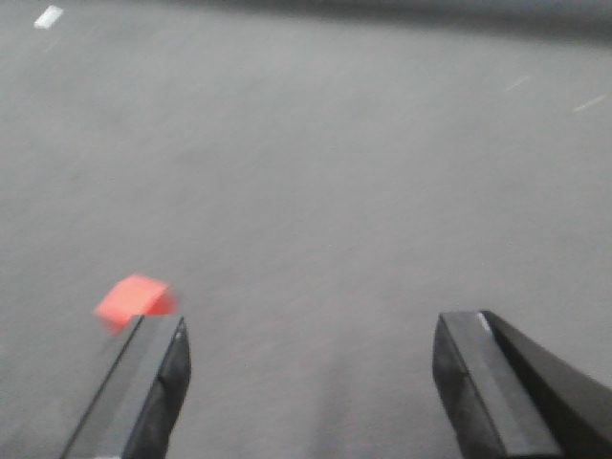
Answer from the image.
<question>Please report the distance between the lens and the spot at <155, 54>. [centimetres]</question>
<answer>73.4 cm.</answer>
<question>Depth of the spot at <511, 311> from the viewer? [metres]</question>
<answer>0.400 m.</answer>
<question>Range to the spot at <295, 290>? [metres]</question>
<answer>0.419 m.</answer>
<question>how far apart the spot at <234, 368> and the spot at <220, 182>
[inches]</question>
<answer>8.8 in.</answer>
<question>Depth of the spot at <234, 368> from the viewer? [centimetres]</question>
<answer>36.9 cm.</answer>
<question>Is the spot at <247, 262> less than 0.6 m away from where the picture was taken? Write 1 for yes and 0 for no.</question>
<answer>1</answer>
